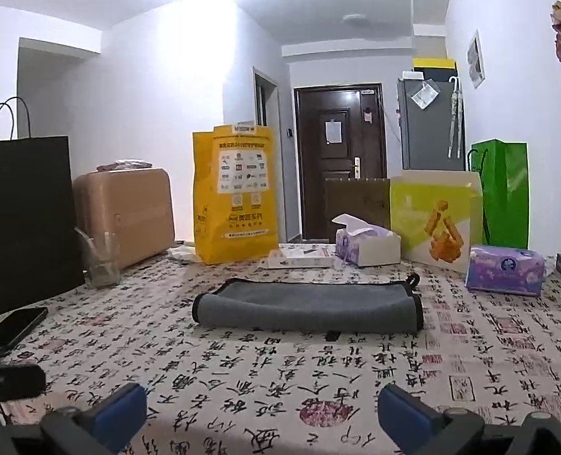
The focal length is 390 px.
(1) Along the camera's optical axis, how much farther is point (134, 40) than point (523, 113)?
Solution: 1.8 m
(2) How far away does point (500, 16) sit from the point where this was shot?
Solution: 1.5 m
(3) Compute the norm of the vector from point (523, 113) to point (500, 16).
Solution: 0.6 m
(4) Out of point (506, 99) and point (177, 366), which one is the farther away?
Solution: point (506, 99)
